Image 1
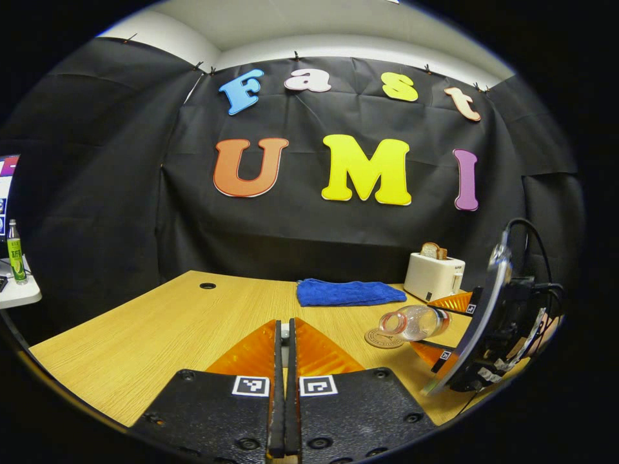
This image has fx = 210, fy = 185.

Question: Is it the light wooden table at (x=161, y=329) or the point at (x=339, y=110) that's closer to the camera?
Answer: light wooden table at (x=161, y=329)

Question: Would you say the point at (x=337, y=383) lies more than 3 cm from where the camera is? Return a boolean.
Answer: true

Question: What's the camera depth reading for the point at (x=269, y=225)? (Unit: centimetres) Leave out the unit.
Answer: 66.7

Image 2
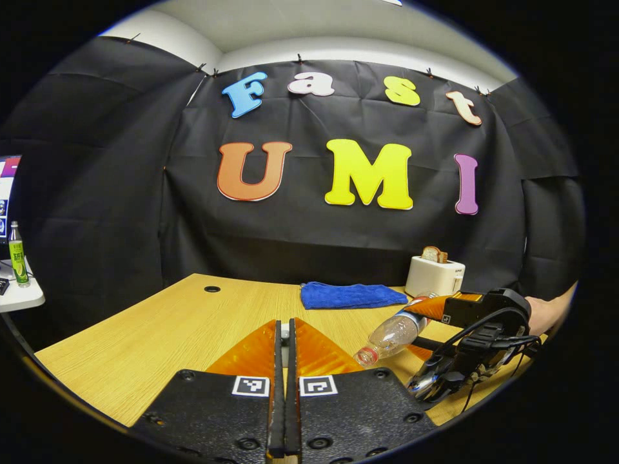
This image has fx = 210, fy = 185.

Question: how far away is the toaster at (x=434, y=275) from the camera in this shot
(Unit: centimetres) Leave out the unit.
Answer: 51.4

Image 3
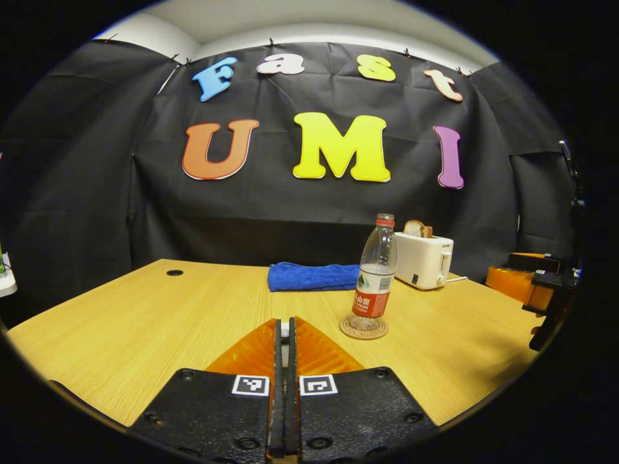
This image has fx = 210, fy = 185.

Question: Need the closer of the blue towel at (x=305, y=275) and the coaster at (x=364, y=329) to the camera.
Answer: coaster

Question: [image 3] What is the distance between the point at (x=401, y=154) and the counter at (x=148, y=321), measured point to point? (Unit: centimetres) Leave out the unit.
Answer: 86.0

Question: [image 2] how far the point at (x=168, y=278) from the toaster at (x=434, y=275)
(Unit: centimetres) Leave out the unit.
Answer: 94.8

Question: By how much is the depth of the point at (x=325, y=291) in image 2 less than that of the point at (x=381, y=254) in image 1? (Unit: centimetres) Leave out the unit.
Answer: 8.9

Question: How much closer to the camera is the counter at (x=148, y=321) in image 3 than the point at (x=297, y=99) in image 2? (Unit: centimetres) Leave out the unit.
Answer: 51.1

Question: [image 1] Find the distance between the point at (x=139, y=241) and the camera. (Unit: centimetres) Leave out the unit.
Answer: 55.2

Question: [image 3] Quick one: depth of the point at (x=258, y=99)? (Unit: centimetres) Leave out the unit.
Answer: 63.4

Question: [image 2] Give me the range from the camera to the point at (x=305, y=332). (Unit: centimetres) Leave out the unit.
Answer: 13.1

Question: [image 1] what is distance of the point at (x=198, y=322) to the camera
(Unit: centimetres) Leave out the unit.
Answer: 32.2

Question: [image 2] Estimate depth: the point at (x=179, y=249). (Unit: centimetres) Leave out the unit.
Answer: 68.7

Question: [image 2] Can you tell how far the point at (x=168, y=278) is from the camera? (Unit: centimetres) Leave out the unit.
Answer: 65.1

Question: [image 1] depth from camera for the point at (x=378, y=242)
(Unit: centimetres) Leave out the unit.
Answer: 66.6

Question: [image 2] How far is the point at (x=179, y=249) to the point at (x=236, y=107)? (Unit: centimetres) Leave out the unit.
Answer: 78.6

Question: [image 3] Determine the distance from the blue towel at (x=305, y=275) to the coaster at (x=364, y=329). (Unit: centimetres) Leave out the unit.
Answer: 25.9

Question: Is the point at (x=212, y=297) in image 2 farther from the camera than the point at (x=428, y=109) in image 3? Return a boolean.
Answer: false

